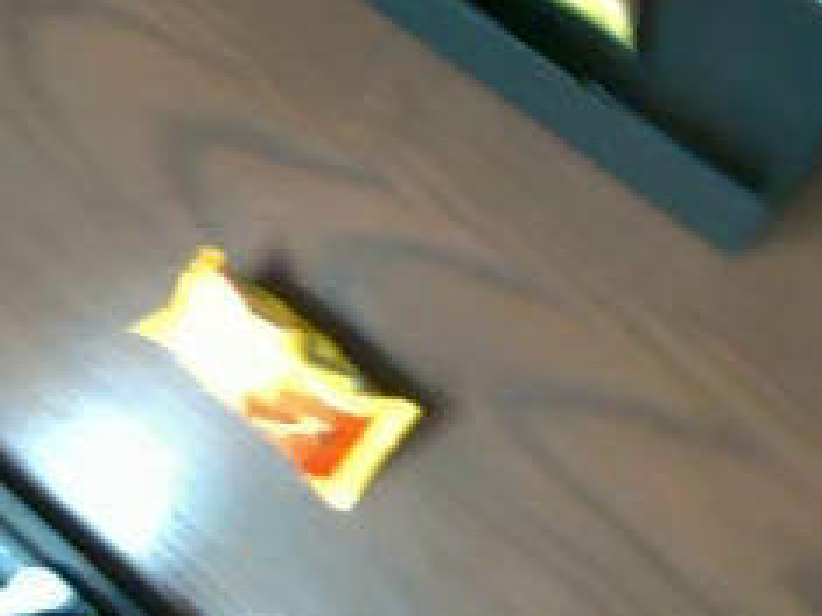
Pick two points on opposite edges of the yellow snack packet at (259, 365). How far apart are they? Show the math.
Physical span ~ 11.1 cm
Edge pixels: (174, 298), (383, 462)
Span in pixels = sqrt((383 - 174)**2 + (462 - 298)**2) = 266 px
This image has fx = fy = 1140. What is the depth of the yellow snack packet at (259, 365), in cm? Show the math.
Distance = focal length * physical span / span in pixels = 1140 * 11.1 / 266 = 47.6 cm
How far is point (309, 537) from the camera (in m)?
0.485
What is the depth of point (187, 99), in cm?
53.8
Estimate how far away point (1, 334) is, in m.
0.527
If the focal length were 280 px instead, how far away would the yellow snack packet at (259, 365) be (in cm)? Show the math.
Distance = focal length * physical span / span in pixels = 280 * 11.1 / 266 = 11.7 cm
